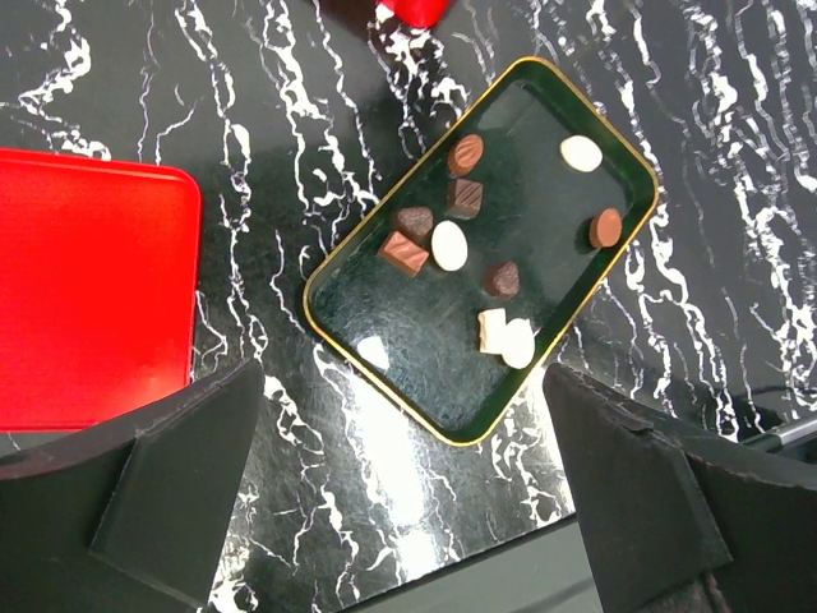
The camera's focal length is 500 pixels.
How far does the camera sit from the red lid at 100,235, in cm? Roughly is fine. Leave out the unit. 35
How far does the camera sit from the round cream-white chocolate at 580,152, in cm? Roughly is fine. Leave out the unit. 45
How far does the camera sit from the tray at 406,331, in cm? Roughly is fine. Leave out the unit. 40
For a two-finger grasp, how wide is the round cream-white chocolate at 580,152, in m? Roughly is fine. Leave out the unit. 0.04
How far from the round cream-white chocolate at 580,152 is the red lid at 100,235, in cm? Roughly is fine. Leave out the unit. 40
